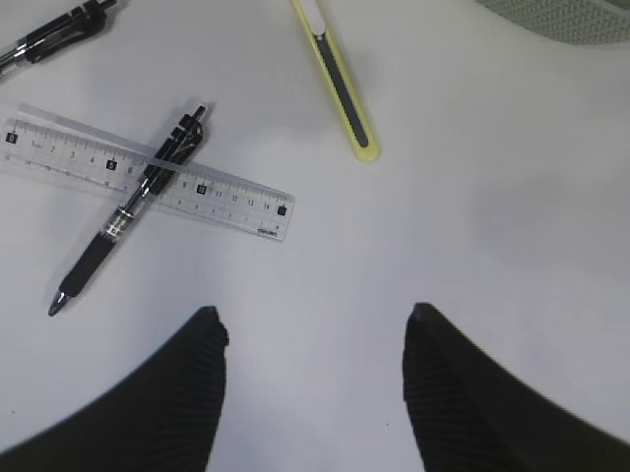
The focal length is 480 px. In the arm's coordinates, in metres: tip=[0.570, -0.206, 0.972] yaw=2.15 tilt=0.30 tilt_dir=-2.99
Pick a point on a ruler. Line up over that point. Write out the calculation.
Ruler: at (40, 152)
Going straight down, the gripper lands at: (269, 215)
Gap right in the picture ≈ -0.122 m
Gap up in the picture ≈ 0.038 m
Picture right, in the arm's axes = (cos(yaw), sin(yaw)) = (cos(2.15), sin(2.15)) = (-0.547, 0.837)
Picture up, in the arm's axes = (-sin(yaw), cos(yaw)) = (-0.837, -0.547)
Move = gap right × picture right + gap up × picture up = -0.122 × (-0.547, 0.837) + 0.038 × (-0.837, -0.547) = (0.035, -0.123) m
New position = tip + move = (0.570, -0.206) + (0.035, -0.123) = (0.605, -0.329) m
Distance to move = √(0.035² + (-0.123)²) = 0.128 m
Lined up already (within 0.02 m)? 0.128 ≥ 0.02, so no
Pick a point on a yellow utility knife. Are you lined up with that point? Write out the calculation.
Yellow utility knife: at (336, 73)
Going straight down, the gripper lands at: (269, 215)
Gap right in the picture ≈ 0.041 m
Gap up in the picture ≈ 0.086 m
Picture right, in the arm's axes = (cos(yaw), sin(yaw)) = (cos(2.15), sin(2.15)) = (-0.547, 0.837)
Picture up, in the arm's axes = (-sin(yaw), cos(yaw)) = (-0.837, -0.547)
Move = gap right × picture right + gap up × picture up = 0.041 × (-0.547, 0.837) + 0.086 × (-0.837, -0.547) = (-0.094, -0.013) m
New position = tip + move = (0.570, -0.206) + (-0.094, -0.013) = (0.476, -0.219) m
Distance to move = √((-0.094)² + (-0.013)²) = 0.095 m
Lined up (within 0.02 m)? 0.095 ≥ 0.02, so no
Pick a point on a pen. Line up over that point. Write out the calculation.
Pen: at (86, 20)
Going straight down, the gripper lands at: (269, 215)
Gap right in the picture ≈ -0.099 m
Gap up in the picture ≈ 0.110 m
Picture right, in the arm's axes = (cos(yaw), sin(yaw)) = (cos(2.15), sin(2.15)) = (-0.547, 0.837)
Picture up, in the arm's axes = (-sin(yaw), cos(yaw)) = (-0.837, -0.547)
Move = gap right × picture right + gap up × picture up = -0.099 × (-0.547, 0.837) + 0.110 × (-0.837, -0.547) = (-0.038, -0.143) m
New position = tip + move = (0.570, -0.206) + (-0.038, -0.143) = (0.532, -0.349) m
Distance to move = √((-0.038)² + (-0.143)²) = 0.148 m
Lined up already (within 0.02 m)? 0.148 ≥ 0.02, so no
